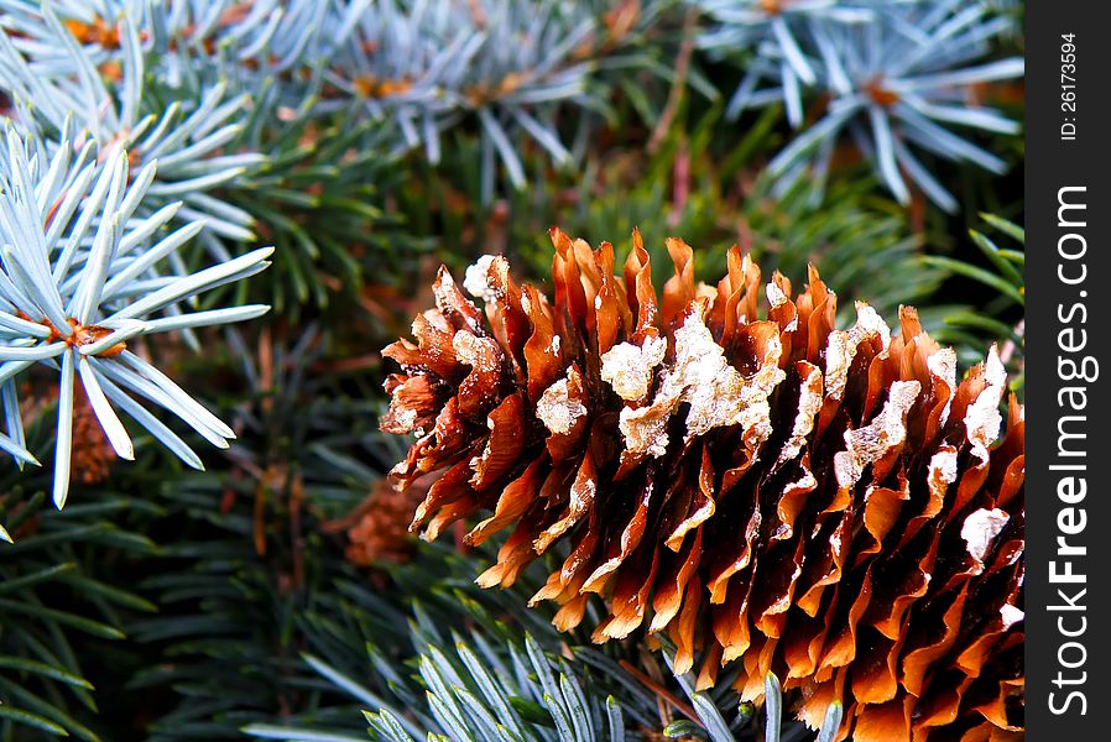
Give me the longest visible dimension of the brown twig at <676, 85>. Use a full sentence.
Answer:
The overall length of the brown twig at <676, 85> works out to 2.1 cm.
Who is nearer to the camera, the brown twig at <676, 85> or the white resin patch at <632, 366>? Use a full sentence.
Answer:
When the brown twig at <676, 85> and the white resin patch at <632, 366> are compared by distance to the camera, the closer is the white resin patch.
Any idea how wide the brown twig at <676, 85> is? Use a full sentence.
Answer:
Edge to edge, the brown twig at <676, 85> spans 0.2 cm.
